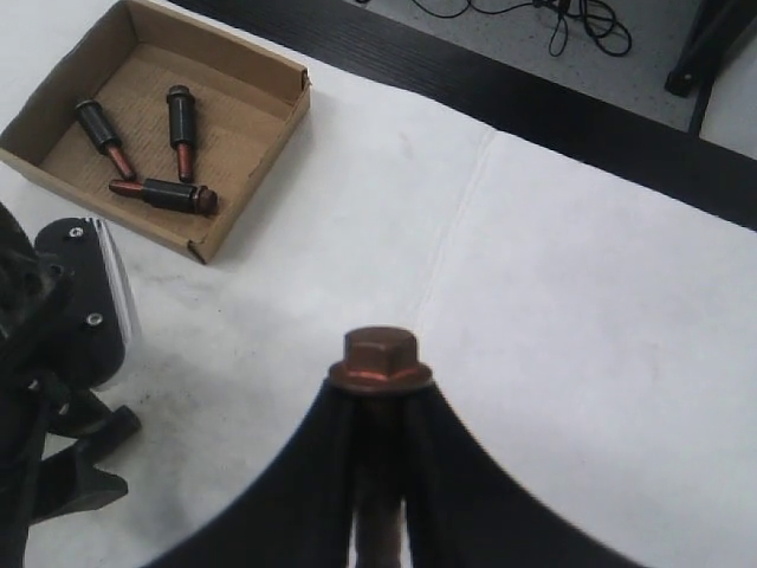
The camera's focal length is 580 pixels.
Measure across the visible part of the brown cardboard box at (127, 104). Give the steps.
Physical size ~ 16.5 cm
Opposite edges: (53, 69), (265, 171)
Apparent size = sqrt((265 - 53)**2 + (171 - 69)**2) = 235 px
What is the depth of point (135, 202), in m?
0.413
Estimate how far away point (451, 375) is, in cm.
37.8
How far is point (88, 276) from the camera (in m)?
0.228
